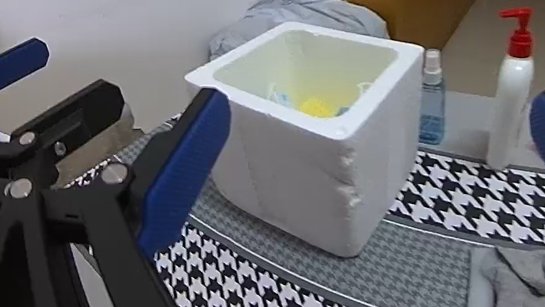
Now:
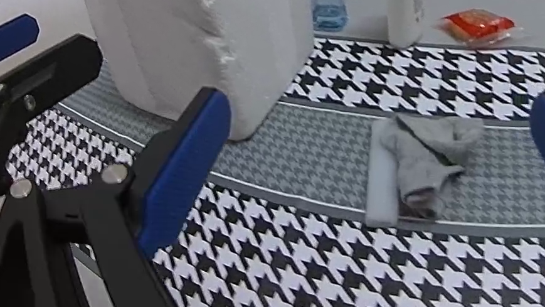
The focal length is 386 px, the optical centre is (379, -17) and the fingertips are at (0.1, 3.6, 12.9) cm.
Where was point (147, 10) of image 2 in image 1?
[274, 149]
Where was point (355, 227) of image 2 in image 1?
out of view
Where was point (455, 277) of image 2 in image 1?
out of view
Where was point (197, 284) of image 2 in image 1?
out of view
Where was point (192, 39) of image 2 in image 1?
[324, 184]
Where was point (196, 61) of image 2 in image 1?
[323, 198]
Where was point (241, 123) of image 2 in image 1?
[353, 245]
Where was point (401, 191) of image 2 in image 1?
out of view
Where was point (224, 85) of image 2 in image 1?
[348, 220]
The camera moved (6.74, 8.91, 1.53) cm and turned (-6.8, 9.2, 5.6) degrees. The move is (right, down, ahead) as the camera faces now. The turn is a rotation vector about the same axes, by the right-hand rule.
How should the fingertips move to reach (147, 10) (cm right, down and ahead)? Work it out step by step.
In image 1: (274, 149)
Lens distortion: too large to triangulate
Depth by eye ≈ 26.8 cm
Right of the camera ≈ -18.6 cm
Down from the camera ≈ 2.2 cm
Offset = (right, down, depth) - fingertips = (-18.6, 2.2, 26.8) - (0.1, 3.6, 12.9) = (-18.7, -1.4, 13.9) cm
Would the fingertips close on that exact spot? no
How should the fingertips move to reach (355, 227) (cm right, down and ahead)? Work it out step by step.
In image 1: out of view, so can't triangulate
Depth by eye ≈ 22.8 cm
Right of the camera ≈ -1.6 cm
Down from the camera ≈ 16.9 cm
Offset = (right, down, depth) - fingertips = (-1.6, 16.9, 22.8) - (0.1, 3.6, 12.9) = (-1.7, 13.3, 9.9) cm
Would the fingertips close on that exact spot? no
